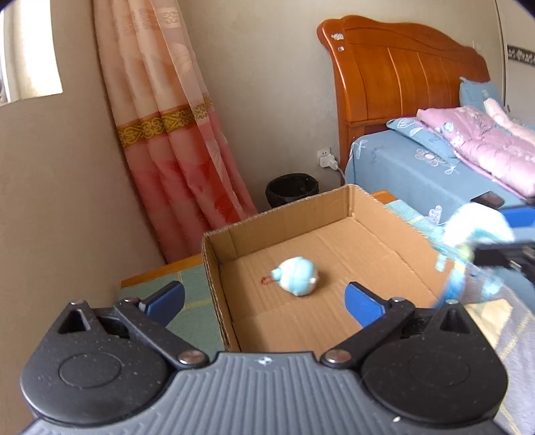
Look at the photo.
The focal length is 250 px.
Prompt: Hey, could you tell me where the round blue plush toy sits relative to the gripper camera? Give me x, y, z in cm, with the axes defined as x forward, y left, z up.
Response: (28.2, -3.7, -5.7)

